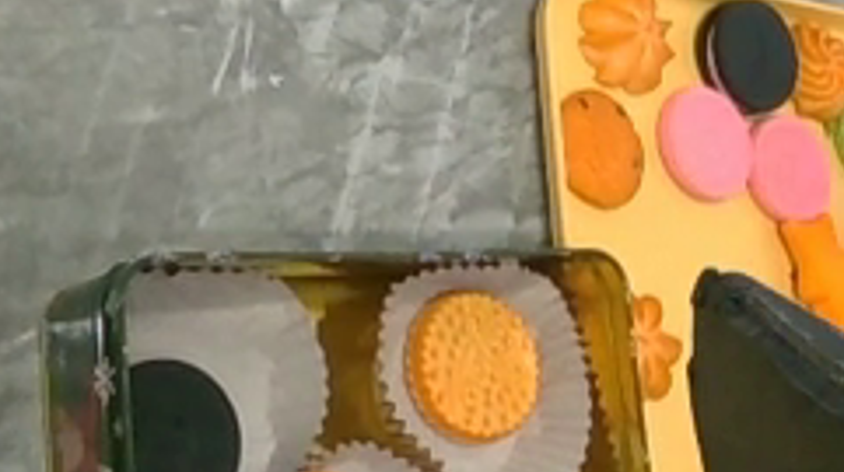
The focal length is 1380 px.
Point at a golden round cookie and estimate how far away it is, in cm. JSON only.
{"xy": [474, 358], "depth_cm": 43.1}
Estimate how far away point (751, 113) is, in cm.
54.0
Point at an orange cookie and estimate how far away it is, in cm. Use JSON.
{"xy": [600, 131], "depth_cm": 49.8}
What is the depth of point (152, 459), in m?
0.368
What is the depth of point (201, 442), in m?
0.377
